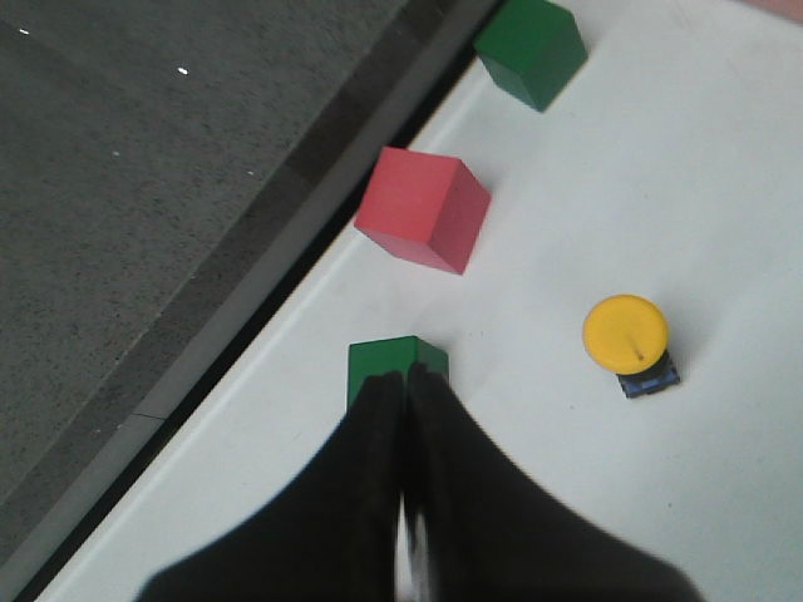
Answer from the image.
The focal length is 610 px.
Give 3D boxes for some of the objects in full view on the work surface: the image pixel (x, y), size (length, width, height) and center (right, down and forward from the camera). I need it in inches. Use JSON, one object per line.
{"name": "red cube", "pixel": [429, 210], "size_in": [2.5, 2.4, 2.3], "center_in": [0.7, -2.3, 16.3]}

